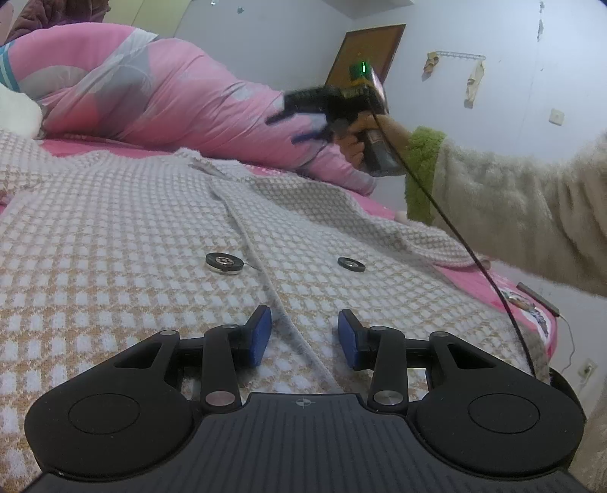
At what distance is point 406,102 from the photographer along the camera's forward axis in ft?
5.81

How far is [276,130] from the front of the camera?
0.70 metres

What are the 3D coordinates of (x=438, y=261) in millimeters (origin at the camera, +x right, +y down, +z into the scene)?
(245, 24, 483)

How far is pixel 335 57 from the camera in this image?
8.098 ft

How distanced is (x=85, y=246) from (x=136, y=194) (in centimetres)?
12.6

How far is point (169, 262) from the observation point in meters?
0.16

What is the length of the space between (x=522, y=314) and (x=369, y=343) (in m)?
0.44

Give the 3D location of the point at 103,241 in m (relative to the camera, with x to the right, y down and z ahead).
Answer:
(-0.127, -0.005, 0.145)

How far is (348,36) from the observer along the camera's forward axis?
7.686ft

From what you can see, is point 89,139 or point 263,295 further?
point 89,139

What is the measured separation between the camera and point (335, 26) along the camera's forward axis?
2283mm

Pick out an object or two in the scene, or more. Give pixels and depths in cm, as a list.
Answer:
- beige-and-white checked knit cardigan [114,243]: 14.9 cm
- rolled pink quilt [152,95]: 45.3 cm

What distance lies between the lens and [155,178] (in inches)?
11.86

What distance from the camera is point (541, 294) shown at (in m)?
1.02

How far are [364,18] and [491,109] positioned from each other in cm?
187.1

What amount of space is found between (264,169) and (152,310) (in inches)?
25.39

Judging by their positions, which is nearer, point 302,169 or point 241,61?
point 302,169

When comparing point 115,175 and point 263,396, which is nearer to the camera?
point 263,396
